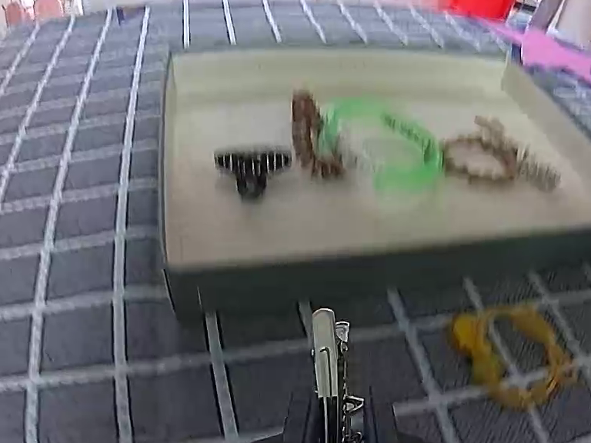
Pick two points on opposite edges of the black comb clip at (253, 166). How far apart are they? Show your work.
True size ≈ 2.8 cm
Endpoints: (252, 148), (255, 199)
Size in pixels = √((255 − 252)² + (199 − 148)²) = 51 px
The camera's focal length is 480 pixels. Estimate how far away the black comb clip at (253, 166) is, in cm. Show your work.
Distance = focal length × true size / size in pixels = 480 × 2.8 / 51 = 26.4 cm
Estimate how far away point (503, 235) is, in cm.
21.6
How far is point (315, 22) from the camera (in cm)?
43.3
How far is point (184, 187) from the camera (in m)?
0.253
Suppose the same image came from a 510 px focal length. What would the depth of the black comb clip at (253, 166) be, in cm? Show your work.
Distance = focal length × true size / size in pixels = 510 × 2.8 / 51 = 28.0 cm
